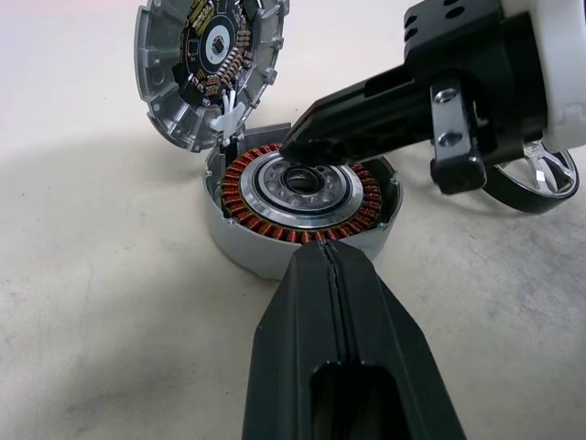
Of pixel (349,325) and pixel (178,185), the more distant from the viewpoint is pixel (178,185).
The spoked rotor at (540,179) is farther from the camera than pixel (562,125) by 3.5 inches.
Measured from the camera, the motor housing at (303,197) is 6.5 inches away.
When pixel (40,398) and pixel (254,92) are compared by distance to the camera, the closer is pixel (40,398).
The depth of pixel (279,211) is 6.2 inches.
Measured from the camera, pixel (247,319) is 5.7 inches away.
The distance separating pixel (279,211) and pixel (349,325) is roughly 3.9 inches.
